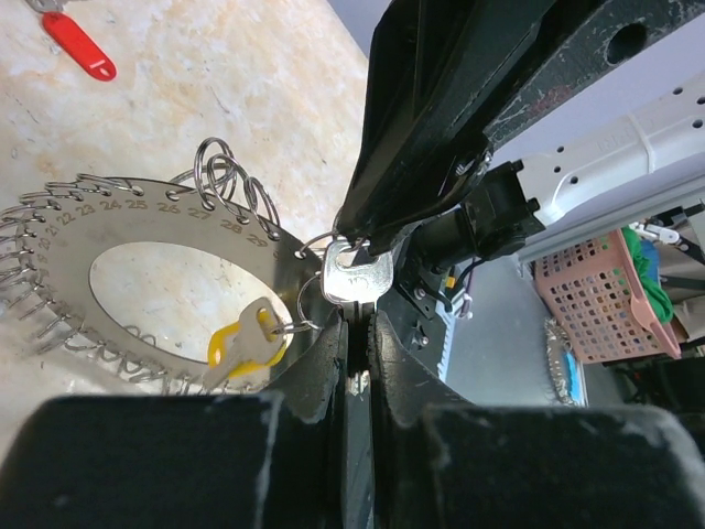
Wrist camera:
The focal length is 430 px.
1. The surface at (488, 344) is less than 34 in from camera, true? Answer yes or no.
Yes.
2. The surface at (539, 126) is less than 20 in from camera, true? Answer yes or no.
No.
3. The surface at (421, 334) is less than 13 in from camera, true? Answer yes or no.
No.
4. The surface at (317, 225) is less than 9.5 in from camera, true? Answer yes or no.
No.
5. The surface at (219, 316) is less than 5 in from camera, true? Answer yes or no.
No.
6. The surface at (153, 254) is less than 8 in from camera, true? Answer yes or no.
No.
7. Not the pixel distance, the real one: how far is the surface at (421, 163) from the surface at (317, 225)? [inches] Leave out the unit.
12.0
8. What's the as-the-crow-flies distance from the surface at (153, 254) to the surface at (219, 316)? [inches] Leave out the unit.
2.3
